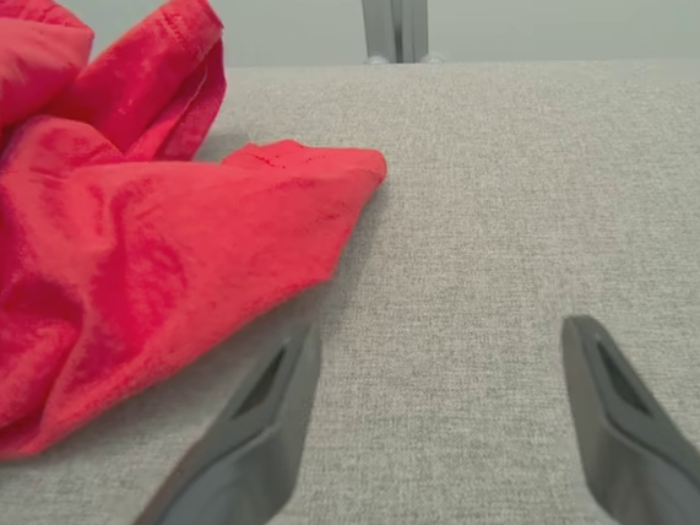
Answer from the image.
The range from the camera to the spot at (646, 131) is 28.5 cm.
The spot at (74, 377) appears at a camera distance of 16.5 cm.
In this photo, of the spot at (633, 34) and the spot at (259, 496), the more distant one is the spot at (633, 34).
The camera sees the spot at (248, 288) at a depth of 17.4 cm.
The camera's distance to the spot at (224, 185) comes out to 19.4 cm.
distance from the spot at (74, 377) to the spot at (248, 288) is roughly 5.0 cm
